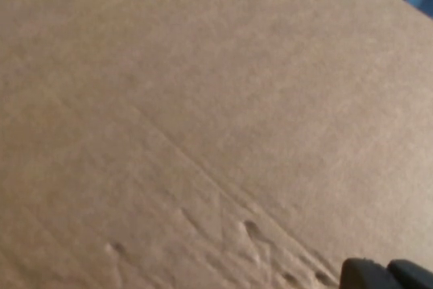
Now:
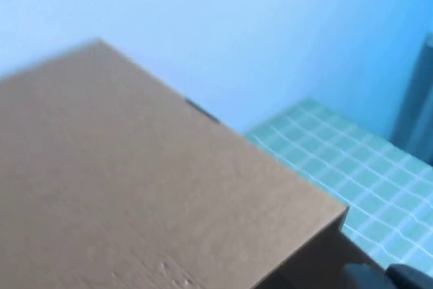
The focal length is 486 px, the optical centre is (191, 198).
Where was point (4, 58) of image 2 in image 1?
out of view
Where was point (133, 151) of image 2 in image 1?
out of view
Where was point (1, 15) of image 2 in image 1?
out of view
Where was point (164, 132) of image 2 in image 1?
out of view
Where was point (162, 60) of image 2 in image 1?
out of view
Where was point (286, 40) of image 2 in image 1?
out of view
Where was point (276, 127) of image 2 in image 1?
out of view
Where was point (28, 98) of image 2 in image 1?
out of view
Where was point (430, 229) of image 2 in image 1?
out of view
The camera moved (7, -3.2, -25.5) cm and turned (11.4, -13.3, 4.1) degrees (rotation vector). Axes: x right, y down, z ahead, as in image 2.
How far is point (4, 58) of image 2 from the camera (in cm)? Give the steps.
Match in image 1: out of view, so can't triangulate
Depth by eye ~ 50.4 cm
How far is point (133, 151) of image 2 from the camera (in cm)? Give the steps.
Match in image 1: out of view, so can't triangulate
Depth by eye ~ 44.3 cm
